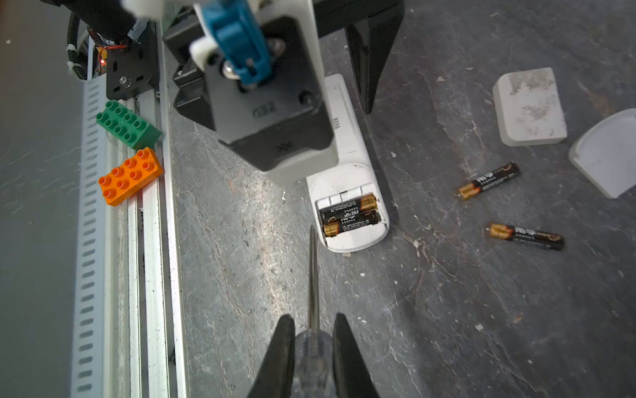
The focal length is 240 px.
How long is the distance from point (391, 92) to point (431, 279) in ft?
0.504

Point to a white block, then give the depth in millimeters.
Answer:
(530, 106), 181 millimeters

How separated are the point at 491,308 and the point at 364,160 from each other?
0.436ft

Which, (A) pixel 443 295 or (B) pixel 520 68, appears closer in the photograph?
(A) pixel 443 295

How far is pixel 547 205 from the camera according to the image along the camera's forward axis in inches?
6.89

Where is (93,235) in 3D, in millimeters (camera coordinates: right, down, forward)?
(-250, 38, 262)

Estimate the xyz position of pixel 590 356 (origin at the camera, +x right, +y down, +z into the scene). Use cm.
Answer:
(17.0, 9.2, 15.4)

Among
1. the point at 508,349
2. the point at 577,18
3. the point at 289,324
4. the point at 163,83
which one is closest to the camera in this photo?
the point at 289,324

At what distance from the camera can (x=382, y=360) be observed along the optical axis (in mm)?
178

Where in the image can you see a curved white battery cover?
[614,157]

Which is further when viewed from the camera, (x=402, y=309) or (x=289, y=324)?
(x=402, y=309)

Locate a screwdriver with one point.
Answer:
[313,287]

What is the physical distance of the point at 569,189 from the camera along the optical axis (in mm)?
174

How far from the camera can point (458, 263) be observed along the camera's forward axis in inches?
7.07

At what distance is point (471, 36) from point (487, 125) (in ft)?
0.267

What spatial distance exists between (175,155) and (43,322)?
0.716 feet

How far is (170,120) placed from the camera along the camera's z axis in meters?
0.273

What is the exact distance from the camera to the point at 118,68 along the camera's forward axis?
0.982 ft

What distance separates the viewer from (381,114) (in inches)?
8.55

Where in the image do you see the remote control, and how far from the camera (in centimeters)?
(351, 164), 19.4 centimeters

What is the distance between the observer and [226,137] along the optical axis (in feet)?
0.219
